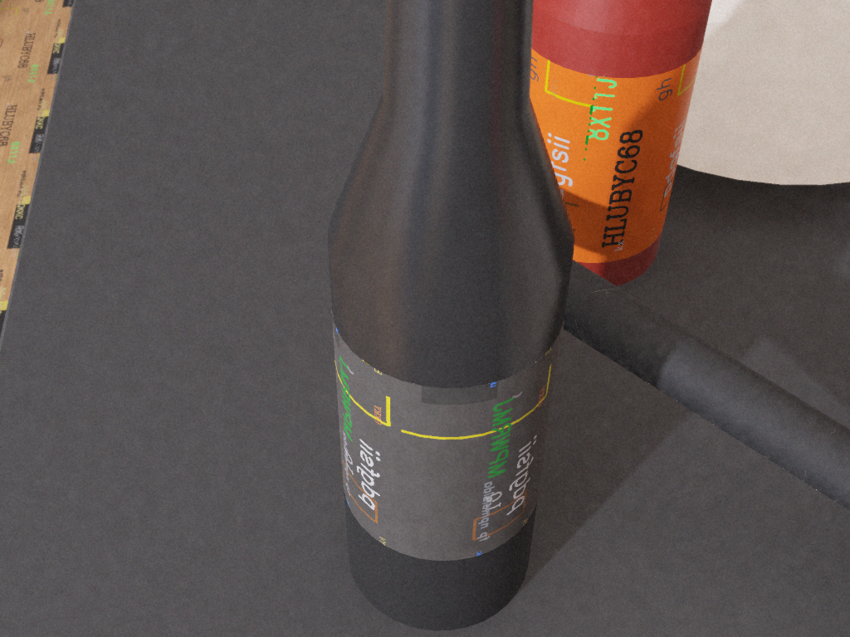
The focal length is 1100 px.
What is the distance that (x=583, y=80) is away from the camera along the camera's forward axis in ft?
1.269

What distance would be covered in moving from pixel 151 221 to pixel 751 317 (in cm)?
25.8

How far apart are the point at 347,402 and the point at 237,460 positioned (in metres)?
0.114

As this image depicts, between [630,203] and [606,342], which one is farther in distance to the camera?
[630,203]

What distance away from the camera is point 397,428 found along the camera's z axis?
0.913 ft

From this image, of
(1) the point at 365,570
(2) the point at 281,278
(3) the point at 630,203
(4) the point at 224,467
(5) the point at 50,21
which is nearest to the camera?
(1) the point at 365,570

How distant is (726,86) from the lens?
21.87 inches

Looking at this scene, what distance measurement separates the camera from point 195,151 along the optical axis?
51.8 centimetres

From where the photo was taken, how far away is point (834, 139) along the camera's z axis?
1.721ft

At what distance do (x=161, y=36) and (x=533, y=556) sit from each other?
1.203 feet

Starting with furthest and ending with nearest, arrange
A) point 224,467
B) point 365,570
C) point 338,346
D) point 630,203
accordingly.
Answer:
point 630,203 → point 224,467 → point 365,570 → point 338,346

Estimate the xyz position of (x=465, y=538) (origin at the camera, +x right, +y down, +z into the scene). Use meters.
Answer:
(0.011, 0.062, 0.310)

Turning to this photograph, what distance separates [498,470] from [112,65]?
372mm

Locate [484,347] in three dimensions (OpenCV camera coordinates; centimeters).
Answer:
(1.4, 0.7, 25.5)

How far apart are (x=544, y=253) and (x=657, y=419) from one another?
17.5 centimetres

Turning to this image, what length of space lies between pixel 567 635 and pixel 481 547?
0.052 metres

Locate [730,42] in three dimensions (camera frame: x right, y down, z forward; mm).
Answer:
(162, -147, 585)

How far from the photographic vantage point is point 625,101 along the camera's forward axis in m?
0.390

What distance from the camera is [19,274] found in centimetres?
45.7

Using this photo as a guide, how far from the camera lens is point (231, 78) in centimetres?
56.2

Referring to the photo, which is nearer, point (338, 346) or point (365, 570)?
point (338, 346)

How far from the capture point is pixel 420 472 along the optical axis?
0.288m
